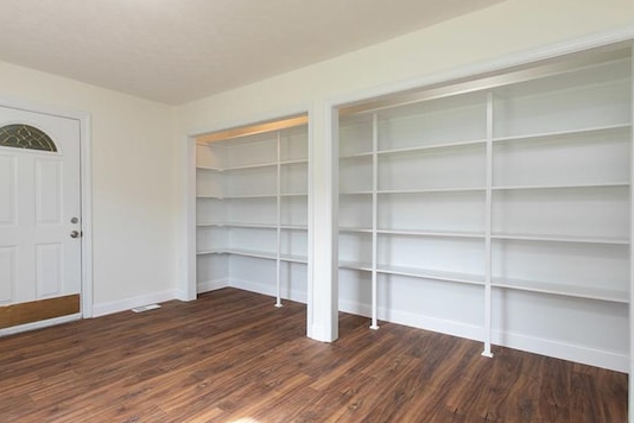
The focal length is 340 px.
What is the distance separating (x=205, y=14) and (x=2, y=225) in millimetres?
2722

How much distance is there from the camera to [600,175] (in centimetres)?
274

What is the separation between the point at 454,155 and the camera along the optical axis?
3403mm

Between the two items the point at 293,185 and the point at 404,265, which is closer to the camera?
the point at 404,265

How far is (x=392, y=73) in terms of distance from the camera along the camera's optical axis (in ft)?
8.87

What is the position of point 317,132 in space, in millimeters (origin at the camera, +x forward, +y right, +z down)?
(3115, -1, -715)

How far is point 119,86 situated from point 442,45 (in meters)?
3.27

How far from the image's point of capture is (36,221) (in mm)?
3263

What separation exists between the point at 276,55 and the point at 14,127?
101 inches

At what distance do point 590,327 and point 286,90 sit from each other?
3213 millimetres

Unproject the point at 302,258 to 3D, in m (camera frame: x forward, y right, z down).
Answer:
(4.31, -0.19, 0.59)

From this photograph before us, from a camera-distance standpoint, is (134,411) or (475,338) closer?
(134,411)

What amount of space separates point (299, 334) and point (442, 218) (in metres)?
1.80

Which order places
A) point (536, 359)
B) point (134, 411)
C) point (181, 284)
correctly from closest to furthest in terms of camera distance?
1. point (134, 411)
2. point (536, 359)
3. point (181, 284)

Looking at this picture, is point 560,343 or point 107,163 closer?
point 560,343

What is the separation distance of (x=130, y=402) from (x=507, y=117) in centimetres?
361

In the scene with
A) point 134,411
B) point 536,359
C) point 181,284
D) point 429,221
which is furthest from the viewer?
point 181,284

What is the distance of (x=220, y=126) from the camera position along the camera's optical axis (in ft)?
12.7

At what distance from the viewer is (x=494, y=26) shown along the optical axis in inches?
89.9

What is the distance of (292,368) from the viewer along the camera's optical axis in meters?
2.60

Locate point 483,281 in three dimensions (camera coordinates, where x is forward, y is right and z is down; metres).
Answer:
(3.02, 1.42, 0.59)

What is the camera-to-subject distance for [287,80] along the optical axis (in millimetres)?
3309

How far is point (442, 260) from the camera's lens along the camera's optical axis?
3465 millimetres
